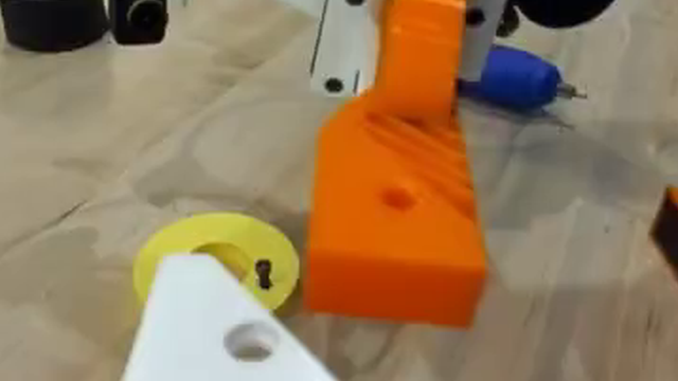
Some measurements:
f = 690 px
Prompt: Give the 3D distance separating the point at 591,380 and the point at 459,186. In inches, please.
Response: Around 9.3 inches, point to point.

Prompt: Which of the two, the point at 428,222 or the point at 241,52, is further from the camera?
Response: That would be the point at 241,52.

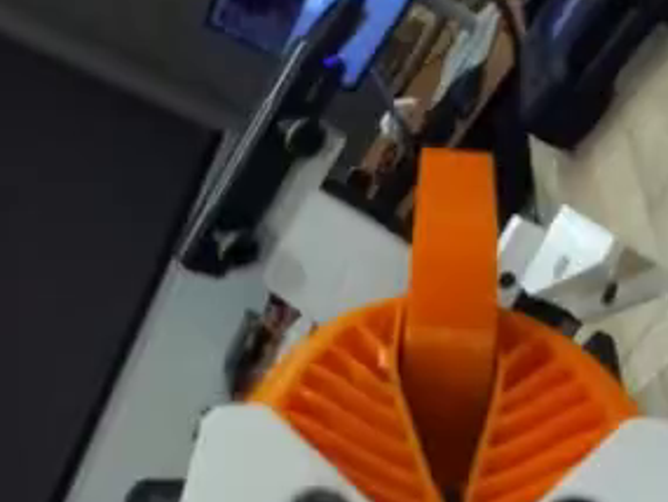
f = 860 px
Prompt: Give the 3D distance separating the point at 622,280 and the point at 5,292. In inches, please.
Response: Around 103.3 inches, point to point.

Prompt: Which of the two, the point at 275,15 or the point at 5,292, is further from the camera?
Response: That would be the point at 5,292.

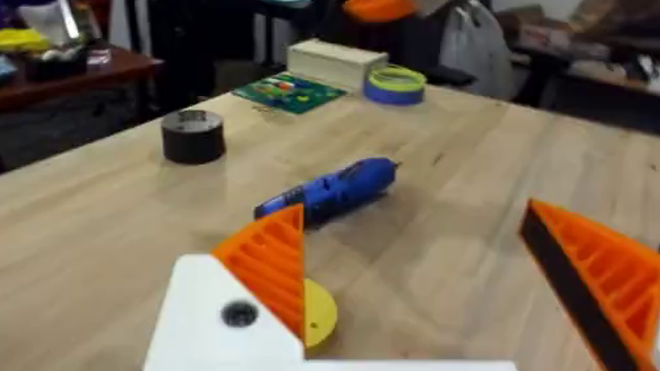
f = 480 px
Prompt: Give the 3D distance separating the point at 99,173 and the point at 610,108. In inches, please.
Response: Around 69.9 inches, point to point.

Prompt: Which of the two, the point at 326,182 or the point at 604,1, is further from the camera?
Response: That would be the point at 604,1.

